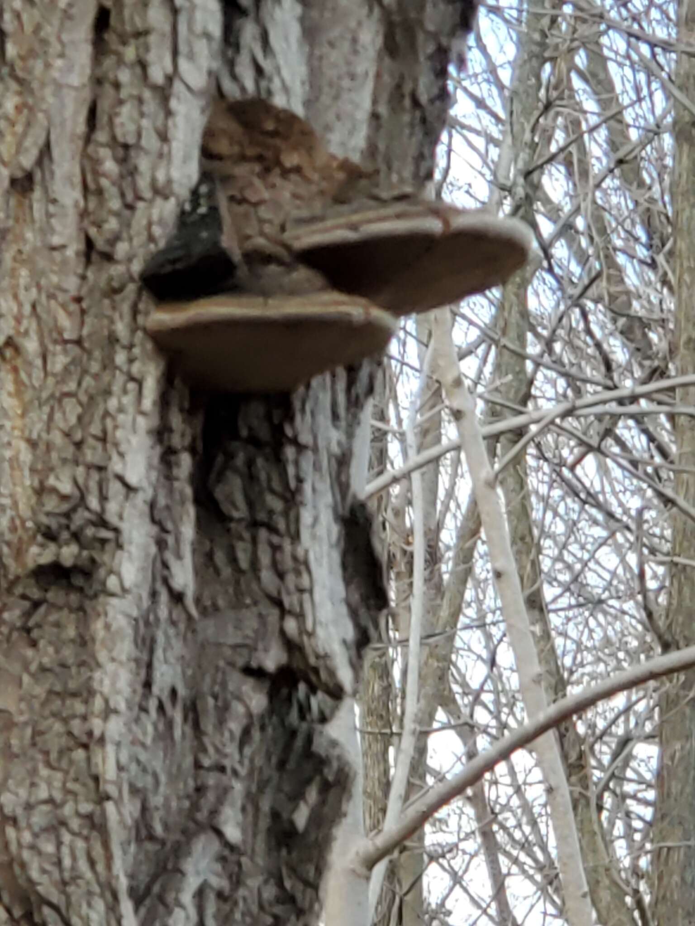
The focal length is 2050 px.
Q: Actual length of the brown fungus cap near x=267, y=337, please. Tell me briefly.
A: Looks like 140 mm.
Q: How far away does the brown fungus cap near x=267, y=337 sit from the point where this was shot? Tell me briefly.
A: Close to 1196 mm.
